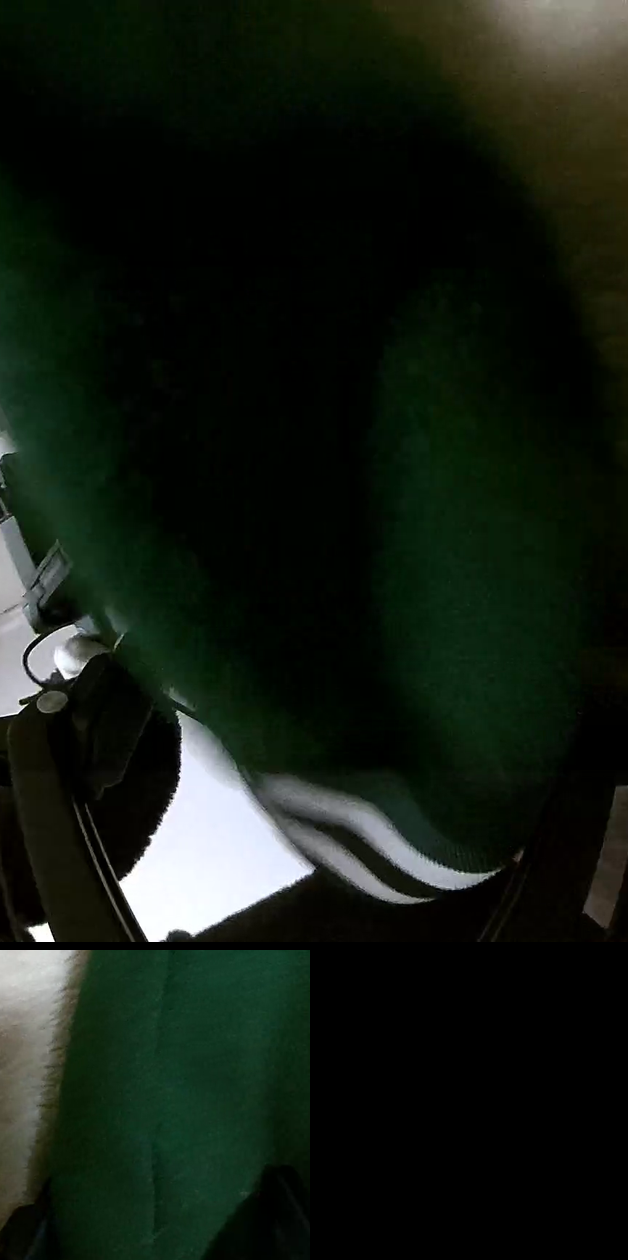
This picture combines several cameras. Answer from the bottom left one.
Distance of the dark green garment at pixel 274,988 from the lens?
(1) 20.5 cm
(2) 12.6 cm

2

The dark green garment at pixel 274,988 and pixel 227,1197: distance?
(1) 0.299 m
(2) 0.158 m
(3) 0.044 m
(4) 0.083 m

4

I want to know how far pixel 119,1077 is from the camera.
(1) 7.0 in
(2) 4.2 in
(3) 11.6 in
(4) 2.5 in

2

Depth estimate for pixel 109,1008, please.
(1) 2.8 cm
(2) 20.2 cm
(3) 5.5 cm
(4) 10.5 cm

4

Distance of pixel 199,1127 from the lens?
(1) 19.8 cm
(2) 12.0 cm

2

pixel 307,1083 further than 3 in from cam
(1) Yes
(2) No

1

